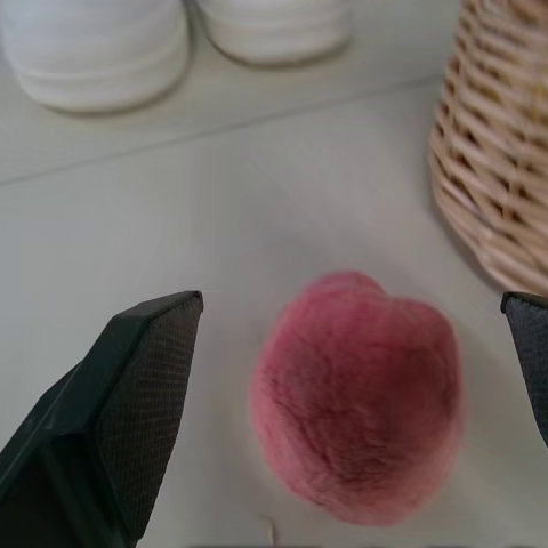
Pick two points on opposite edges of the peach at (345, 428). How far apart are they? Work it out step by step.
Actual size ~ 5.9 cm
Edges: (311, 502), (408, 298)
Apparent size = sqrt((408 - 311)**2 + (502 - 298)**2) = 226 px
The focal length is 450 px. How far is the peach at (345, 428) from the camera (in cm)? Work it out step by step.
Depth = focal length * actual size / apparent size = 450 * 5.9 / 226 = 11.7 cm
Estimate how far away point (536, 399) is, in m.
0.090
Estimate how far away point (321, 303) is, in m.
0.125
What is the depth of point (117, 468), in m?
0.063
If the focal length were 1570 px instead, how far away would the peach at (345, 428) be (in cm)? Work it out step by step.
Depth = focal length * actual size / apparent size = 1570 * 5.9 / 226 = 41.0 cm
